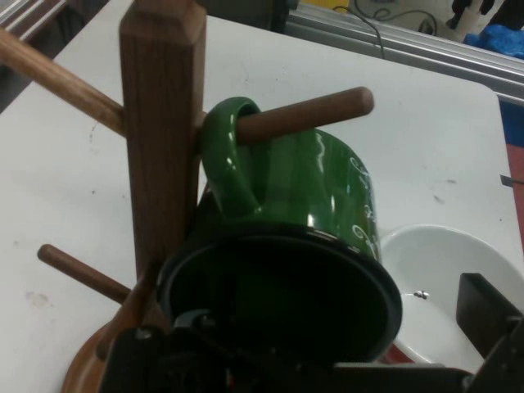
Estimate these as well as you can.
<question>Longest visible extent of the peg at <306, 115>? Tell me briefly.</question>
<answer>I make the peg at <306, 115> about 4.6 cm.</answer>
